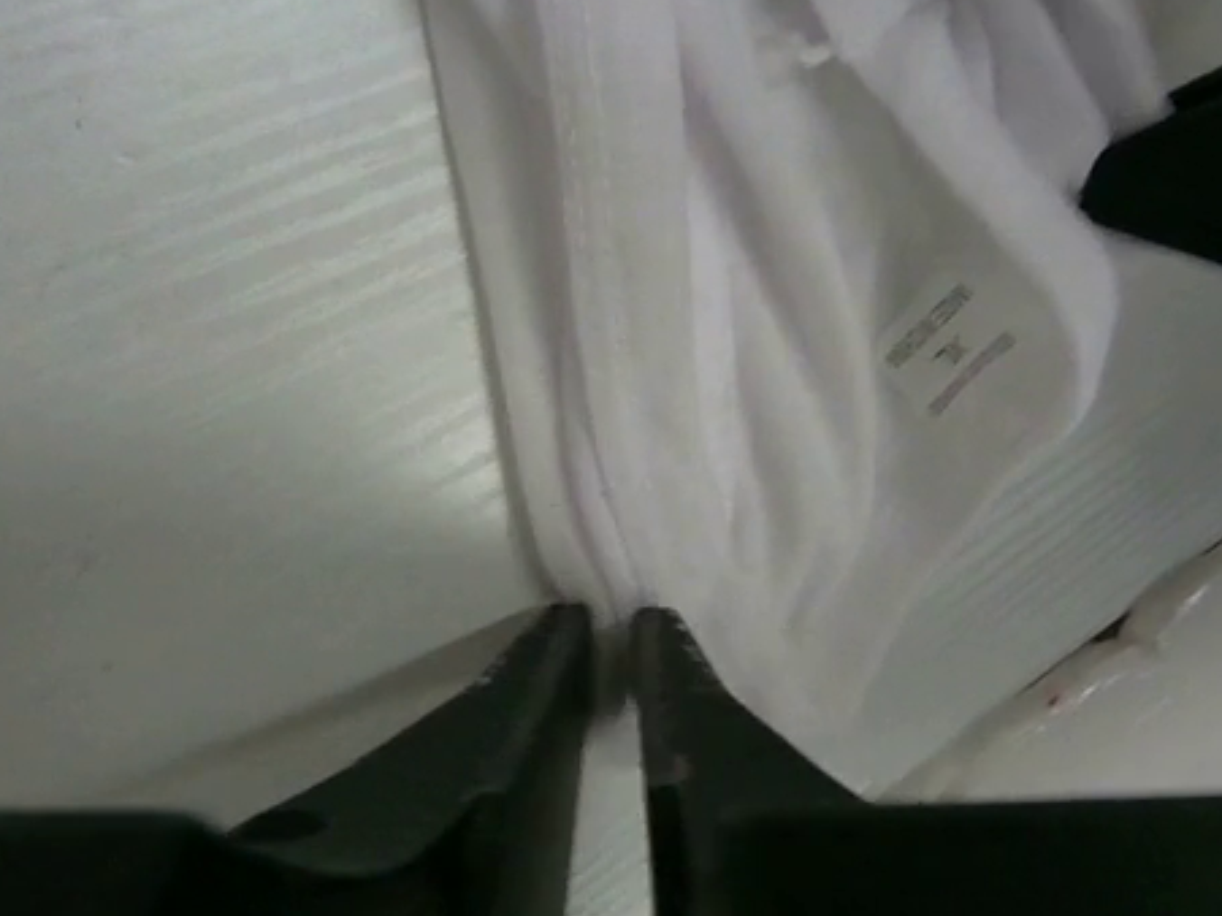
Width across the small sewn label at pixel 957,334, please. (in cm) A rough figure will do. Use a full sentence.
A grasp on the small sewn label at pixel 957,334 requires a jaw opening of about 2 centimetres.
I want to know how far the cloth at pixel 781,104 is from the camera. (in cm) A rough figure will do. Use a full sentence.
The depth of the cloth at pixel 781,104 is 14 centimetres.
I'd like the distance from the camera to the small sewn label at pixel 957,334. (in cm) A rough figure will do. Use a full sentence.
The small sewn label at pixel 957,334 sits 16 centimetres from the camera.
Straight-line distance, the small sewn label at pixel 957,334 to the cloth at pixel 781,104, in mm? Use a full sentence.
In the real scene, the small sewn label at pixel 957,334 and the cloth at pixel 781,104 are separated by 46 millimetres, point to point.
